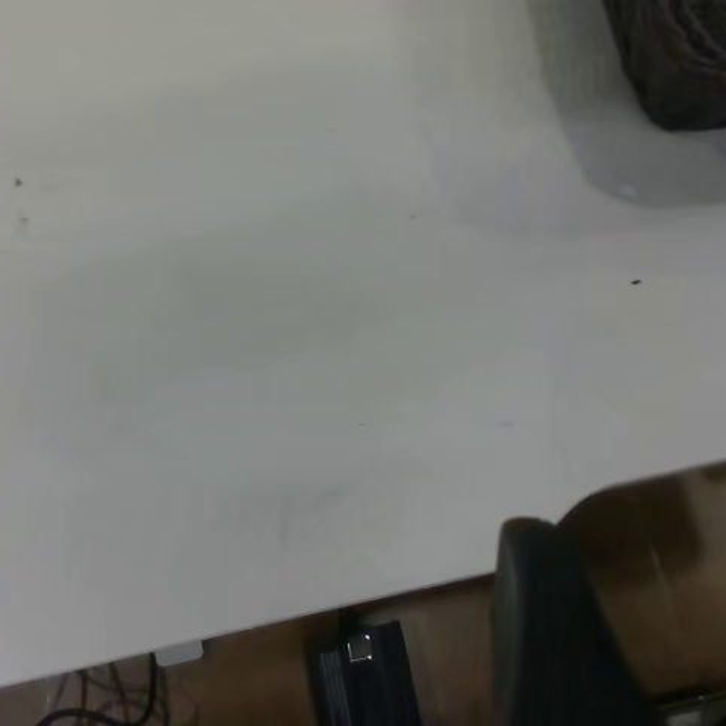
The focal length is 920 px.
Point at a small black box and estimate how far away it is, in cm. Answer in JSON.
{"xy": [365, 675], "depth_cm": 108.0}
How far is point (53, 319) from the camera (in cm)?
43.6
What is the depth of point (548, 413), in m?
0.42
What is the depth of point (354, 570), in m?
0.41
